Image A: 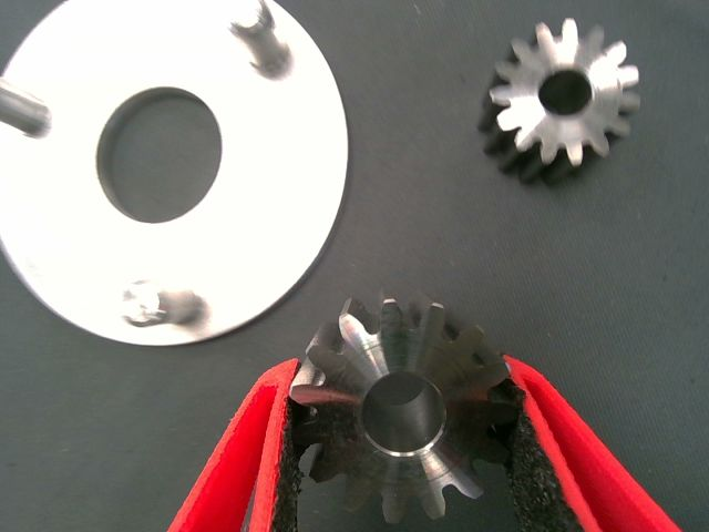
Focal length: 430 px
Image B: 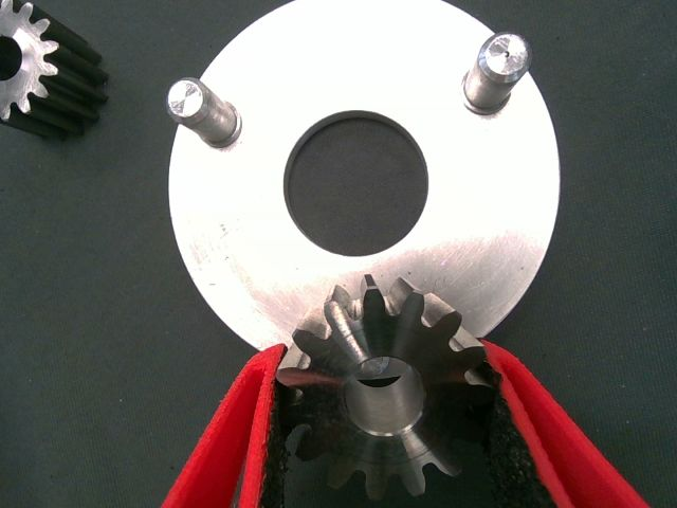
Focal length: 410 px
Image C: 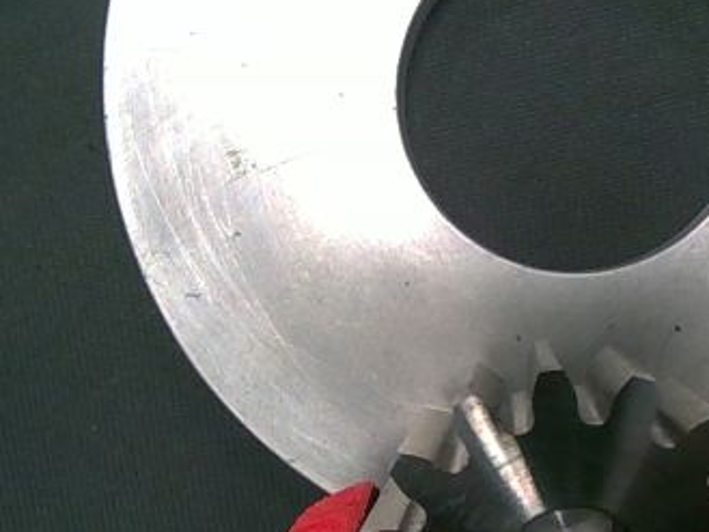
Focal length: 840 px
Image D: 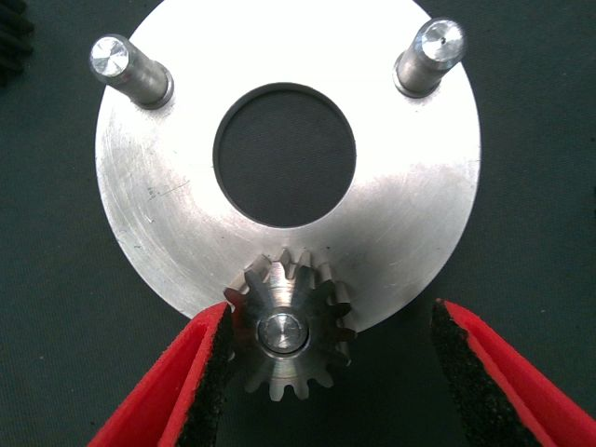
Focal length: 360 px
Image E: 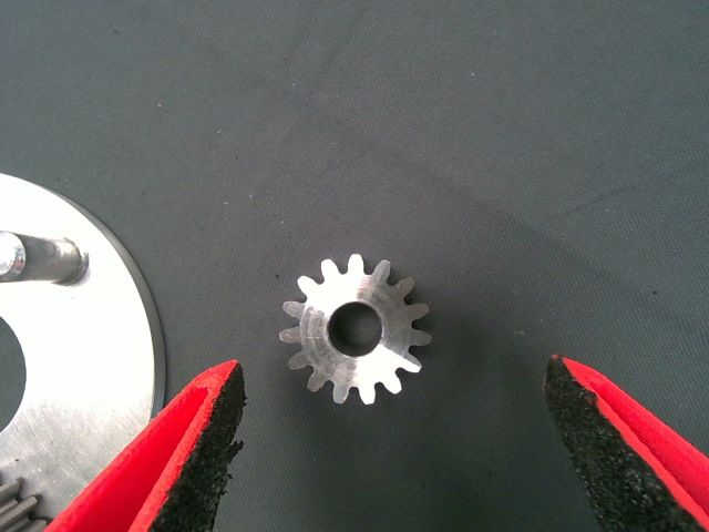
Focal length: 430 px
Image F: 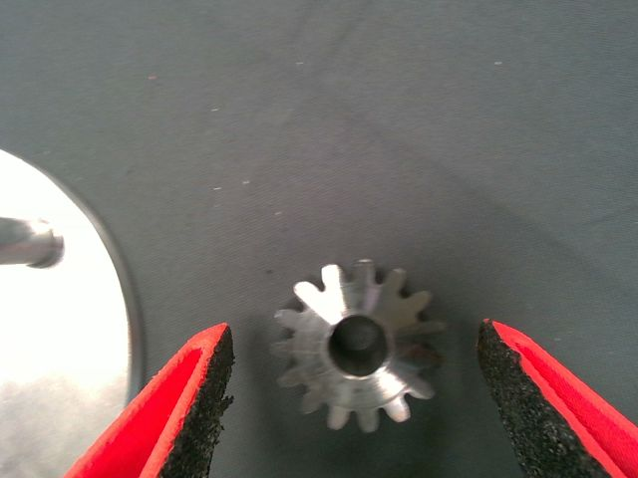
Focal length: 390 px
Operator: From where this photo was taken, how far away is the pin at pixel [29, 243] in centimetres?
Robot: 10.4 cm
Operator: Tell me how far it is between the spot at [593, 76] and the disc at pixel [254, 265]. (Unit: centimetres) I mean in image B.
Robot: 13.5 cm
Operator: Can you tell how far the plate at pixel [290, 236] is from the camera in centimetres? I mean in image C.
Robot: 12.3 cm
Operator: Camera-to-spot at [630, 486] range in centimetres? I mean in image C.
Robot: 7.4 cm
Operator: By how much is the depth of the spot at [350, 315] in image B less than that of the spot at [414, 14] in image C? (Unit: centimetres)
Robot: 3.8 cm
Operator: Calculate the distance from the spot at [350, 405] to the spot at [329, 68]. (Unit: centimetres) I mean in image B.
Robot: 11.3 cm
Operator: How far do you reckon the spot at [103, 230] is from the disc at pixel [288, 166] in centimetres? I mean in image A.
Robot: 7.2 cm
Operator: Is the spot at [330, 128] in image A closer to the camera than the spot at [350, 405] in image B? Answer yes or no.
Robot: No
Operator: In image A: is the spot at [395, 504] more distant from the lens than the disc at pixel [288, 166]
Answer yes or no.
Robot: No
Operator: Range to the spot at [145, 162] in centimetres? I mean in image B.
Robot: 15.5 cm
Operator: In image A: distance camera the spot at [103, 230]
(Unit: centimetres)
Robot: 15.5 cm
